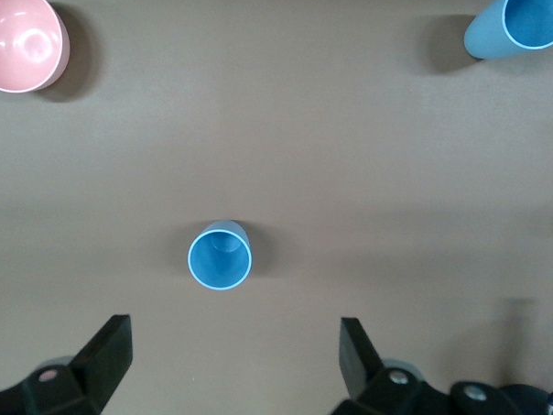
the greyer blue cup at <220, 255> ahead of fingertips along the approach axis (cm): 36.5
the greyer blue cup at <220, 255> horizontal side vs hand: left
